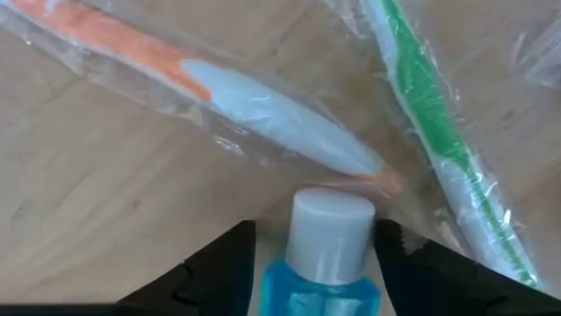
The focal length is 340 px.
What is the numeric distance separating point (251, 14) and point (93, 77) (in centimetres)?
4.4

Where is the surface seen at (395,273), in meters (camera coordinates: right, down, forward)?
(0.031, 0.031, 0.089)

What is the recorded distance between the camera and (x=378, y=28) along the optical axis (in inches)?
3.11

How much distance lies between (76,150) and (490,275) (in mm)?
107

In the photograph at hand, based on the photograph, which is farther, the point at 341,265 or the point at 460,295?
the point at 341,265

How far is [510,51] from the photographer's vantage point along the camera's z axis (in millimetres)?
77

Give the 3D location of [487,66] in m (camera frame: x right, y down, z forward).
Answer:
(0.048, -0.021, 0.079)

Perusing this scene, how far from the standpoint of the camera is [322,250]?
86mm

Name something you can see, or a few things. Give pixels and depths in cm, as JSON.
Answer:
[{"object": "small teal toothpaste tube", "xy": [320, 279], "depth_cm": 8.8}]

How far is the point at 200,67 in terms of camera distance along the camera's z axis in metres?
0.086

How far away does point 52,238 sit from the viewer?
106 millimetres

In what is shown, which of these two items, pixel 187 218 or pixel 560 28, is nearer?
pixel 560 28

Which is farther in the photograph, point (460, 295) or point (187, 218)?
point (187, 218)

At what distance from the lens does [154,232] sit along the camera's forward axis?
10.1cm

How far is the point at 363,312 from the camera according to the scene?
8.8 cm

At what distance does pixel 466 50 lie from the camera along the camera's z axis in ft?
0.256

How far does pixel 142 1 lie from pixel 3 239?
0.288ft

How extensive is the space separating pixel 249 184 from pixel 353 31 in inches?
1.83
